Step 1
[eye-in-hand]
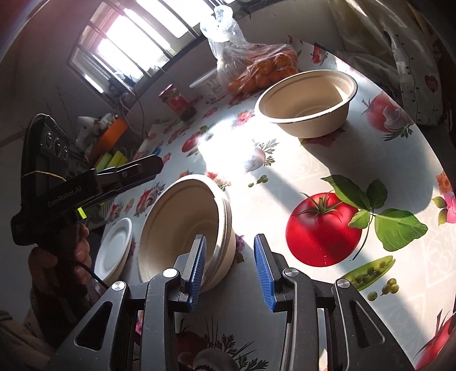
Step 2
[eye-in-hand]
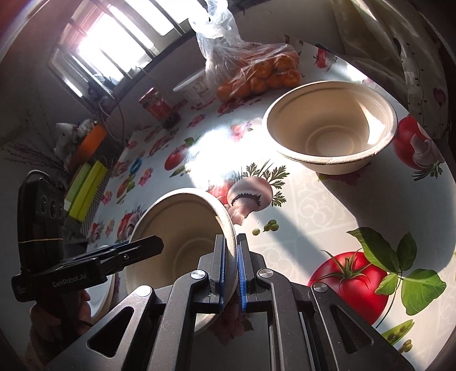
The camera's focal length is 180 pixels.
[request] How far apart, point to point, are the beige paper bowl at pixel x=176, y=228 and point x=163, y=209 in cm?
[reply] About 2.5 cm
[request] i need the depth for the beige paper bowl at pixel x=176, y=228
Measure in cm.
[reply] About 17.7 cm
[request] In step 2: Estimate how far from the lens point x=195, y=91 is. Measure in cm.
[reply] About 40.0 cm
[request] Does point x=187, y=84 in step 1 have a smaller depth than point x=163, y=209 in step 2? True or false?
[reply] False
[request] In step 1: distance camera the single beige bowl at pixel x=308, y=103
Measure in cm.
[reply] About 20.8 cm
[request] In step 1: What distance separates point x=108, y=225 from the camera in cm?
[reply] About 49.3 cm
